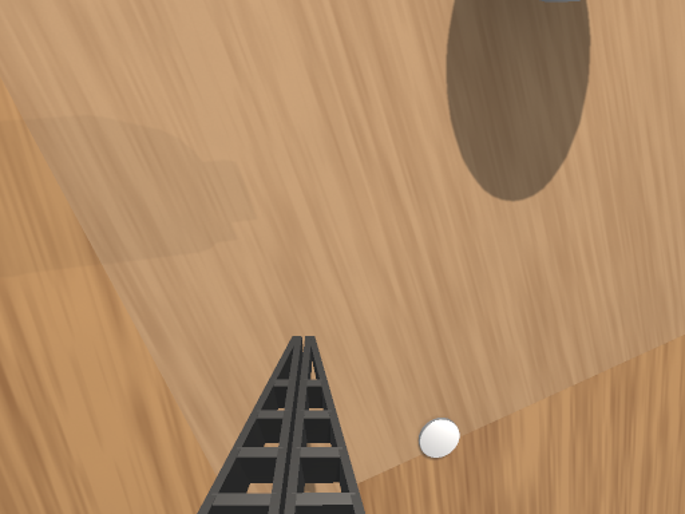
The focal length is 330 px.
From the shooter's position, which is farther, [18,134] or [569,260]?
[569,260]

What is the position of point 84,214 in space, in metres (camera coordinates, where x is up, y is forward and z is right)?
(0.016, 0.125, -0.098)

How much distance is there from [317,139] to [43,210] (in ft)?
0.350

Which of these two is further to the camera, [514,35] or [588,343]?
[588,343]

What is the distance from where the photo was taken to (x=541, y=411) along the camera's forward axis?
17.6 cm

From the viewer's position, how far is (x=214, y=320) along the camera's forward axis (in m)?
0.140

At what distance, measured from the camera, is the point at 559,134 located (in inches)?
5.92

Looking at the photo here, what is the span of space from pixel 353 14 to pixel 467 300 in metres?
0.132

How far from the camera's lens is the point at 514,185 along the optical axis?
5.95 inches

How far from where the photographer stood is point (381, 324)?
6.00 inches

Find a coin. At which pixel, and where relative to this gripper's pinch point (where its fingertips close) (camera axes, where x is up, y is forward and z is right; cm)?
(439, 437), offset (-6.5, 6.5, 6.1)

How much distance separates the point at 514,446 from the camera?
0.178 m

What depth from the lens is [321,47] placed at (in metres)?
0.128

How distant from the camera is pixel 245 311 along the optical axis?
0.463 feet

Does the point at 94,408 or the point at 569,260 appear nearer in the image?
the point at 94,408

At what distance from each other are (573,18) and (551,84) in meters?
0.028

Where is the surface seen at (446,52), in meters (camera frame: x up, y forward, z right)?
(0.085, 0.136, 0.043)
